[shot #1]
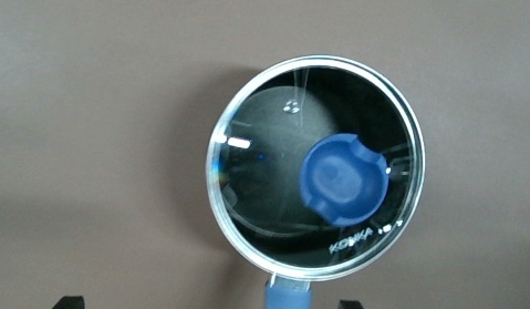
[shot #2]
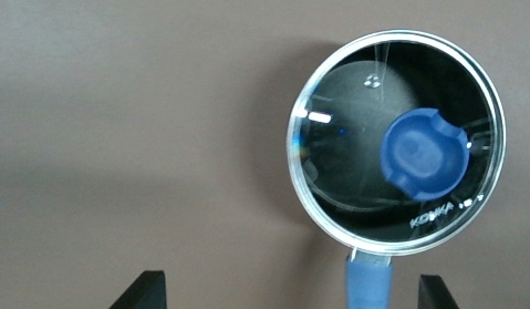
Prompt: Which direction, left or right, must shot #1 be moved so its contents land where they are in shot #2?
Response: Right

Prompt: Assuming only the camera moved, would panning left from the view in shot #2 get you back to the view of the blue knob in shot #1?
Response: No

